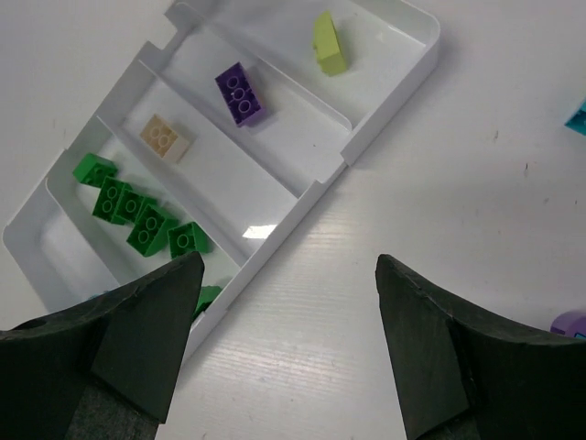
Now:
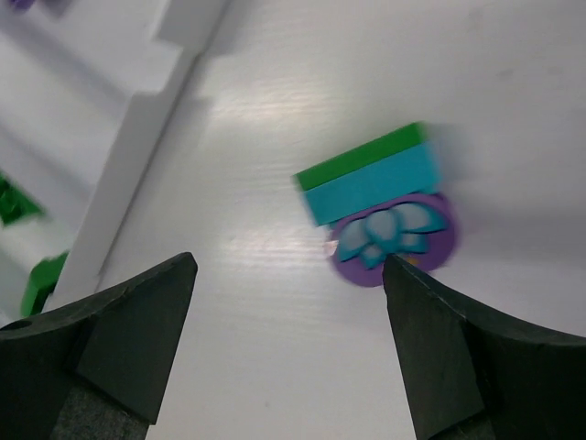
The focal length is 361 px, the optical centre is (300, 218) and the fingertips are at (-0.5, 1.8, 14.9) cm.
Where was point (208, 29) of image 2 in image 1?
[359, 153]
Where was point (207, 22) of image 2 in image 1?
[361, 149]
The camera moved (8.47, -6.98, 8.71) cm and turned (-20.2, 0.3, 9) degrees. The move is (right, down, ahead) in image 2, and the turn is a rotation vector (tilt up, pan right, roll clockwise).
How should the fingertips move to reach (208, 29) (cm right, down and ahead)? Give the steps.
Match in image 1: (359, 153)
Lens distortion: small
Without the rotation = (359, 153) rotated by (20.2, -0.3, -9) degrees = (342, -3)
Shift in x = 342 - 208 = 134 px
Pixels from centre = 342 - 300 = 42 px
Depth = (focal length · move right - pixels from centre · move ahead) / shift = (361 · 8.47 - 42 · 8.71) / 134 = (3057.67 - 365.82) / 134 = 2691.85 / 134 = 20.1 cm
Right of the camera = (x - centre x) · depth / focal length = (208 - 300) · 20.1 / 361 = -5.1 cm
Down from the camera = (y - centre y) · depth / focal length = (29 - 218) · 20.1 / 361 = -10.5 cm
From the fingertips = (right, down, depth) - fingertips = (-5.1, -10.5, 20.1) - (-0.5, 1.8, 14.9) = (-4.6, -12.3, 5.2) cm
If I closed now, would that point be between the fingertips? no
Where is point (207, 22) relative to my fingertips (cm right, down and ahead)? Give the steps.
Match in image 1: (361, 149)
Lens distortion: small
Without the rotation = (361, 149) rotated by (20.2, -0.3, -9) degrees = (344, -9)
Shift in x = 344 - 207 = 137 px
Pixels from centre = 344 - 300 = 44 px
Depth = (focal length · move right - pixels from centre · move ahead) / shift = (361 · 8.47 - 44 · 8.71) / 137 = (3057.67 - 383.24) / 137 = 2674.43 / 137 = 19.5 cm
Right of the camera = (x - centre x) · depth / focal length = (207 - 300) · 19.5 / 361 = -5.0 cm
Down from the camera = (y - centre y) · depth / focal length = (22 - 218) · 19.5 / 361 = -10.6 cm
From the fingertips = (right, down, depth) - fingertips = (-5.0, -10.6, 19.5) - (-0.5, 1.8, 14.9) = (-4.5, -12.4, 4.6) cm
If I closed now, would that point be between the fingertips? no
